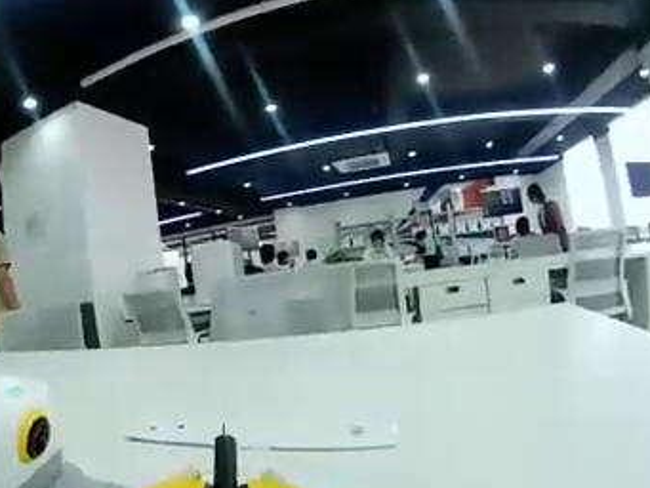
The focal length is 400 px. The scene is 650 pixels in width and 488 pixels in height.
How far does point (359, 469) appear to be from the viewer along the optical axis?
29.5 cm

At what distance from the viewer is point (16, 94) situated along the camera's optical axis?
2.66 metres

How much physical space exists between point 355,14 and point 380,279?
2338 mm

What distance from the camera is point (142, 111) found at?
3901 mm

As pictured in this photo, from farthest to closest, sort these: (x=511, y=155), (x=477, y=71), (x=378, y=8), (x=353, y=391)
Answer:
(x=511, y=155) → (x=477, y=71) → (x=378, y=8) → (x=353, y=391)

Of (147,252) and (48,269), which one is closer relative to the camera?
(48,269)

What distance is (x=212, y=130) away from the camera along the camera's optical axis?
4.72 m

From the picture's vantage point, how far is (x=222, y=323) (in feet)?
3.77

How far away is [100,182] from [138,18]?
1381mm

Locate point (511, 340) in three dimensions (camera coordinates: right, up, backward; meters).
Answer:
(0.341, -0.156, -0.648)

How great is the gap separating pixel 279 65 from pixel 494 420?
3917 millimetres

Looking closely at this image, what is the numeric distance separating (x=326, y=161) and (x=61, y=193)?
11.693 feet

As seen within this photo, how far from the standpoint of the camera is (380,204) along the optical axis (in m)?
5.45

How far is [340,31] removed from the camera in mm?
3314

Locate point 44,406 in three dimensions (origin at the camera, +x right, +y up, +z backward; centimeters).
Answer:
(-13.1, -7.8, -14.6)

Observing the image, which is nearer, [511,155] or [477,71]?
[477,71]

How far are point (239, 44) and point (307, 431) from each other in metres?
3.56

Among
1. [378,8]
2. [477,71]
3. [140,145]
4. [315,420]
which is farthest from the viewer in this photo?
[477,71]

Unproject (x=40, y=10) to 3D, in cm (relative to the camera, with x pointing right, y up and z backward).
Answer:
(-182.3, 176.2, -195.3)

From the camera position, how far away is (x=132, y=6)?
2.34 m

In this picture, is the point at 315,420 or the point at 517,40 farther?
the point at 517,40

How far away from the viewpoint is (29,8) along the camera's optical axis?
6.164 feet

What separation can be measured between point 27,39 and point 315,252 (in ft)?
14.13
